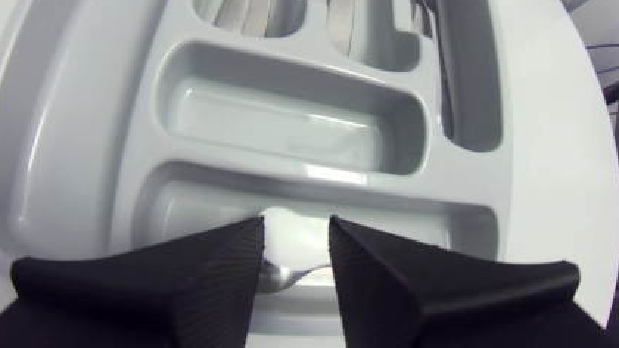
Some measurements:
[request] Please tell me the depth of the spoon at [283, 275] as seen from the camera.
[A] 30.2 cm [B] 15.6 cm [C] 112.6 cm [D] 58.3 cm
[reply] B
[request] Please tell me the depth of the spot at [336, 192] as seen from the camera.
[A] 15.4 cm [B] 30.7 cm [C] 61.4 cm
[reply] A
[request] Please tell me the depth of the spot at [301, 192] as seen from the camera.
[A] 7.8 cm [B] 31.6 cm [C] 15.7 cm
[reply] C
